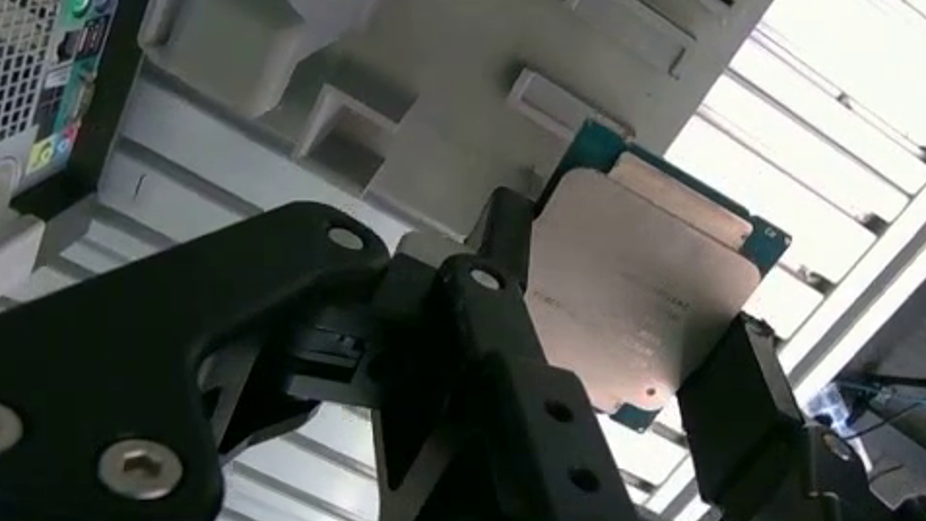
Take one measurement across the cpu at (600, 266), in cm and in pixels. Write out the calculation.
Physical size: about 4.2 cm
Opposite edges: (532, 225), (718, 337)
Size in pixels = sqrt((718 - 532)^2 + (337 - 225)^2) = 217 px
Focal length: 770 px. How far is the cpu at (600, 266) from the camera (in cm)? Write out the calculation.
Depth = focal length * physical size / size in pixels = 770 * 4.2 / 217 = 14.9 cm
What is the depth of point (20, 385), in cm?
6.2
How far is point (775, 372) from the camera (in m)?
0.135
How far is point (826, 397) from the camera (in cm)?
138.7
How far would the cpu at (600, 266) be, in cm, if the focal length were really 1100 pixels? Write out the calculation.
Depth = focal length * physical size / size in pixels = 1100 * 4.2 / 217 = 21.3 cm
